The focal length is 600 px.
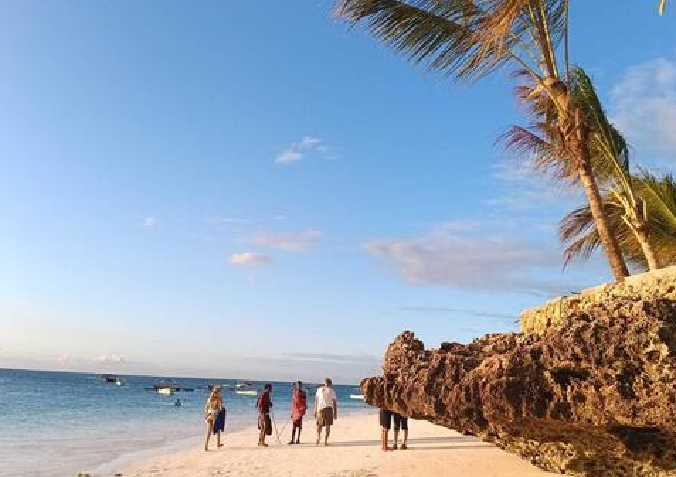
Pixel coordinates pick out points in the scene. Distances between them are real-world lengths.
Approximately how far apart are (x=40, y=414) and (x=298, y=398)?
75.3ft

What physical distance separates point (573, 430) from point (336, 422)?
19520 millimetres

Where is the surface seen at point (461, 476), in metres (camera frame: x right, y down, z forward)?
(1.92, 3.70, 9.25)

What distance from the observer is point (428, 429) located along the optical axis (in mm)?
18655

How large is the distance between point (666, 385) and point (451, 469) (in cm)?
517

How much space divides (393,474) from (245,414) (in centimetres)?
2867

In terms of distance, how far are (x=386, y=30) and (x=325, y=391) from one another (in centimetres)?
880

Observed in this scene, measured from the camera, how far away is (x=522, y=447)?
27.2ft

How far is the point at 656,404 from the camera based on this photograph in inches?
224

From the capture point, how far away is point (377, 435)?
1785cm

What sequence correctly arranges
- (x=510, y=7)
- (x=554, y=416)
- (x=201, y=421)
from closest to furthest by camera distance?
1. (x=510, y=7)
2. (x=554, y=416)
3. (x=201, y=421)

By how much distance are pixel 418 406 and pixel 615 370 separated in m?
2.69

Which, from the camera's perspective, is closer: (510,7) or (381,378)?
(510,7)

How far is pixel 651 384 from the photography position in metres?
5.77

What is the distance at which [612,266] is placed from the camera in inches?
395

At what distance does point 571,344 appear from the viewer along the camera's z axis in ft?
20.5

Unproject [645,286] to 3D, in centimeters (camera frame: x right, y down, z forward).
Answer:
(365, 57, 708)

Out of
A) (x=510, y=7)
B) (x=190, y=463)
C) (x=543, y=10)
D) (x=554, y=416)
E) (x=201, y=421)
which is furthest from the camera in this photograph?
(x=201, y=421)

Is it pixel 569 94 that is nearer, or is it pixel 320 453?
pixel 569 94

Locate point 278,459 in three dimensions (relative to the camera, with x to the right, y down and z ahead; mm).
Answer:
(-1256, 4675, 12595)

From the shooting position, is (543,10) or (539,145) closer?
(543,10)

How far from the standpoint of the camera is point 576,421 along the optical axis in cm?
634

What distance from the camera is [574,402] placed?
20.8 feet
